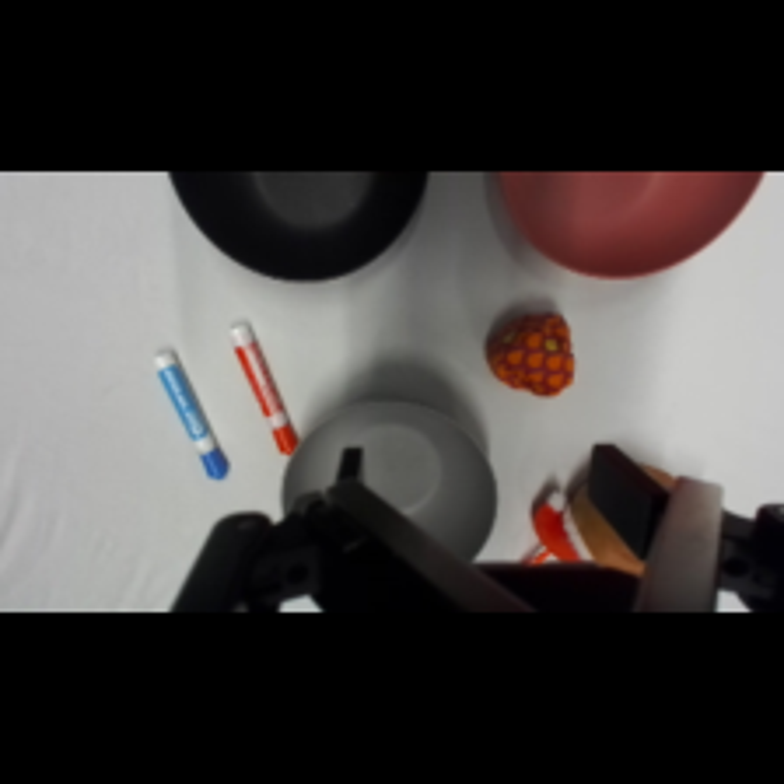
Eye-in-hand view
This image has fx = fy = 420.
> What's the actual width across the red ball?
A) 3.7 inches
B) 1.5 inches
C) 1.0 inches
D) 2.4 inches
D
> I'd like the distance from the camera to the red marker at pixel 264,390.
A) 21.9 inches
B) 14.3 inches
B
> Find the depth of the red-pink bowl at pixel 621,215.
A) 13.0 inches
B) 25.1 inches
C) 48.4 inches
A
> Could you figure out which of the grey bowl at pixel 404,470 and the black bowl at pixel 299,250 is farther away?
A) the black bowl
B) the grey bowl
B
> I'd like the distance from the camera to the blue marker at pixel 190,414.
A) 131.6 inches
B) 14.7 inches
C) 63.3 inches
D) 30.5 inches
B
